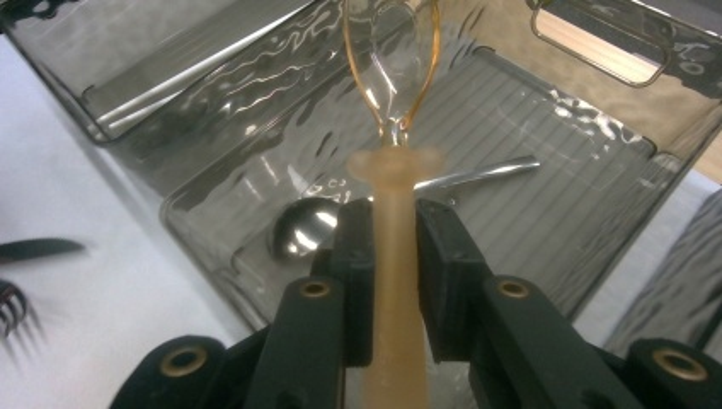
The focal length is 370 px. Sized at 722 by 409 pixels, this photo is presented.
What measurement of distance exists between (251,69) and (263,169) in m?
0.069

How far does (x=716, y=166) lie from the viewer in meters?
0.237

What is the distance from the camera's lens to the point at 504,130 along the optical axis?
0.259 metres

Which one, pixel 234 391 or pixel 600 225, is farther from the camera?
pixel 600 225

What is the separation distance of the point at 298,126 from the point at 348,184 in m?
0.062

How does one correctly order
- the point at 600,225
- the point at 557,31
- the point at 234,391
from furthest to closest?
the point at 557,31
the point at 600,225
the point at 234,391

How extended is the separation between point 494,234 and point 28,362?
0.281 meters

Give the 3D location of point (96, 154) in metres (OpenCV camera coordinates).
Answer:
(-0.196, -0.038, 0.273)

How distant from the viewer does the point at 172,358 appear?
58 mm

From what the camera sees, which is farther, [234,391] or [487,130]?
[487,130]

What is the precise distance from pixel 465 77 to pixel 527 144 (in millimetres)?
71

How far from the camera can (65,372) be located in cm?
20.6

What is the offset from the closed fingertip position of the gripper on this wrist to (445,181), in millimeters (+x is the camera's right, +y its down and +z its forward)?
(47, -22, 131)

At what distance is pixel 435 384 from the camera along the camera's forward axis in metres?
0.190

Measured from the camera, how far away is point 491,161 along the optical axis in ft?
0.816

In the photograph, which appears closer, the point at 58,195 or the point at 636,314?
the point at 636,314

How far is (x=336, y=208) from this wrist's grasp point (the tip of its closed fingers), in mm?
124

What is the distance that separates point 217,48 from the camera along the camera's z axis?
0.312m

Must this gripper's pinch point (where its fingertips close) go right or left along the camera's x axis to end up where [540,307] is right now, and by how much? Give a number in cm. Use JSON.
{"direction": "right", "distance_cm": 2.2}

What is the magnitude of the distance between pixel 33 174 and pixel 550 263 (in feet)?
1.172

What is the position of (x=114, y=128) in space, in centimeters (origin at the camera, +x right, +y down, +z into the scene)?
(-18.3, -5.7, 27.4)

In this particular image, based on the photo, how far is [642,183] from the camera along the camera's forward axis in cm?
23.3

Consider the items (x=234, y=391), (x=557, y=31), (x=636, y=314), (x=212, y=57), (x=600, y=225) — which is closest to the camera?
(x=234, y=391)

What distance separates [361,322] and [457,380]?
0.142 metres

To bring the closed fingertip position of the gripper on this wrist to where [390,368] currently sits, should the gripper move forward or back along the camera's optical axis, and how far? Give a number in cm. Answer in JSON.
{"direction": "back", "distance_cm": 3.6}

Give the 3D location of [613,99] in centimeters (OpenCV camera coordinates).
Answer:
(17.1, -7.1, 24.8)

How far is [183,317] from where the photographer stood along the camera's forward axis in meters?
0.216
